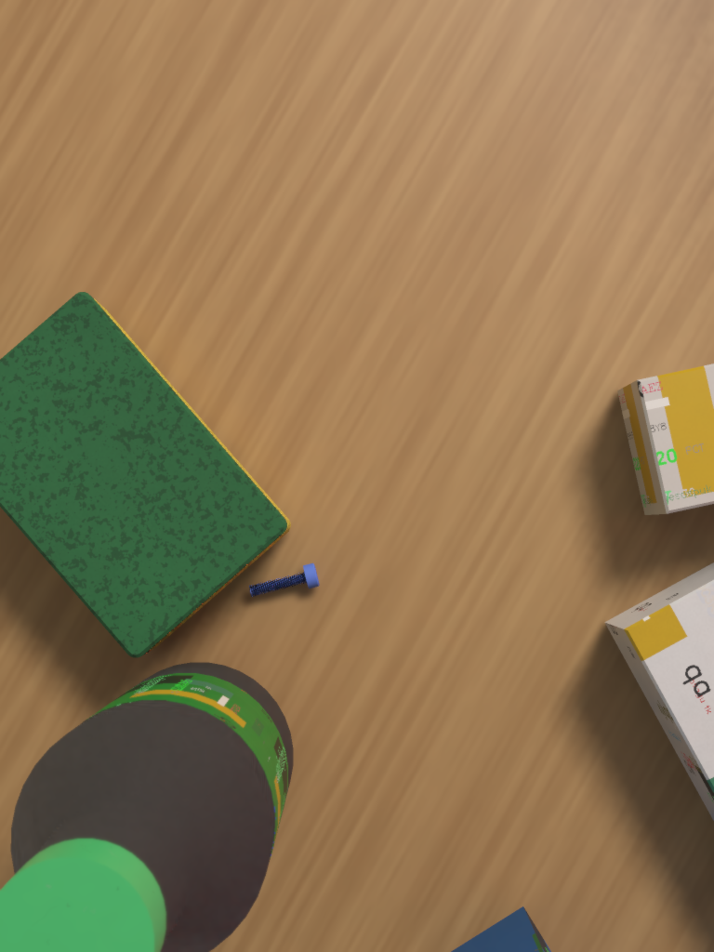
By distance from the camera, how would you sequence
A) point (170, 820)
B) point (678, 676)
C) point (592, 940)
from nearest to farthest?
point (170, 820) → point (678, 676) → point (592, 940)

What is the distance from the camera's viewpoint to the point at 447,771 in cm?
50.6

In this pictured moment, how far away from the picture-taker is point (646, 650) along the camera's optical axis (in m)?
0.47

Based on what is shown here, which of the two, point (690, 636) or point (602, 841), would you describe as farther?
point (602, 841)

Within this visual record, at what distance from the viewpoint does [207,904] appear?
1.116 ft

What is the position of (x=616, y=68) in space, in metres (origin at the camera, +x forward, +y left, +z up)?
(0.514, -0.084, 0.131)

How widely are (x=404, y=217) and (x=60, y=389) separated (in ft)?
0.41

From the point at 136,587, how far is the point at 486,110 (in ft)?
0.62

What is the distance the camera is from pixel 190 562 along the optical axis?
47.6cm

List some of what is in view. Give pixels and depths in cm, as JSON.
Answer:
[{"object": "sponge", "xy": [123, 479], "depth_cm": 47.7}]

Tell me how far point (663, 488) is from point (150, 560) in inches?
6.06

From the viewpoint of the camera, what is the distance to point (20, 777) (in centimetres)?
50.6

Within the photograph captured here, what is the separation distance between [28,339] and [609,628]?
0.659ft

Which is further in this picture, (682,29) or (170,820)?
(682,29)

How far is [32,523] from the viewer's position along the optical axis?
1.563 feet

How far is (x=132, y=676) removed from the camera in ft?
1.67

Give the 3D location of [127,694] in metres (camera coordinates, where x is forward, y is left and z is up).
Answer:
(0.425, 0.061, -0.058)

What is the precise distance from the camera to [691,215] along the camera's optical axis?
0.51 metres
